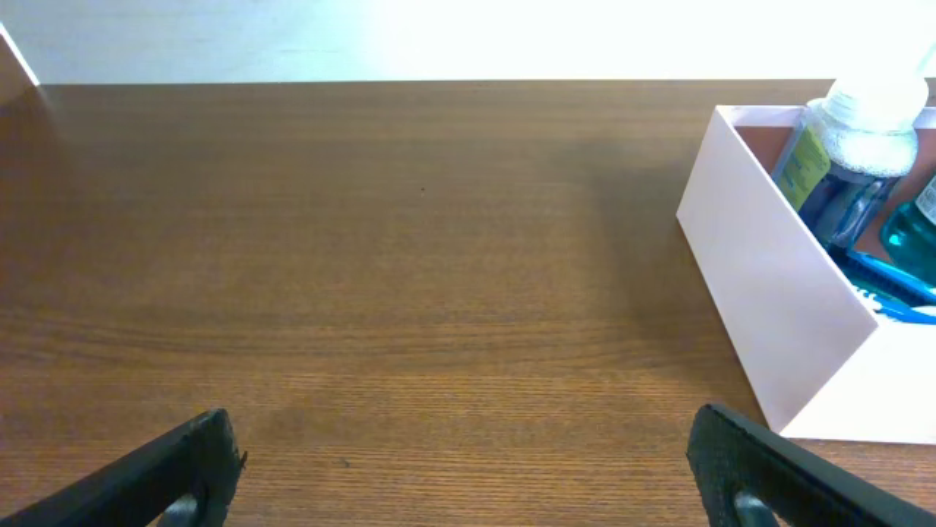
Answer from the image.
Prompt: In order to align with the teal mouthwash bottle at x=908, y=233, should the arm translate left or right?
Response: right

Prompt: Depth reading at the teal mouthwash bottle at x=908, y=233 (centimeters)? Just the number.
Response: 33.0

